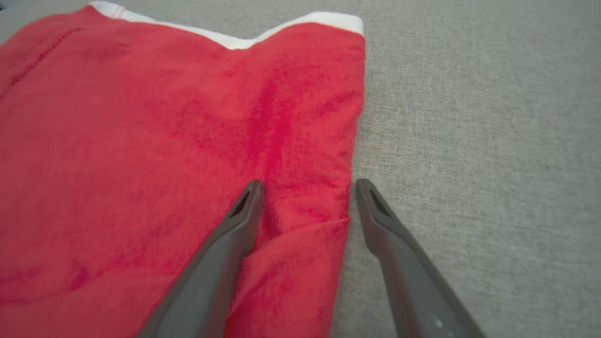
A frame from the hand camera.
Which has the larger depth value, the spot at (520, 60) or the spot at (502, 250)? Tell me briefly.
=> The spot at (520, 60).
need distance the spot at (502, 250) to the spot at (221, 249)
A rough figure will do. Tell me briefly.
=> Close to 11 centimetres.
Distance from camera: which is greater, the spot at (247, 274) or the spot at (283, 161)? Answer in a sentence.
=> The spot at (283, 161) is more distant.
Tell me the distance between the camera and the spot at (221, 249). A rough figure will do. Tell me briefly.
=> Approximately 7 centimetres.
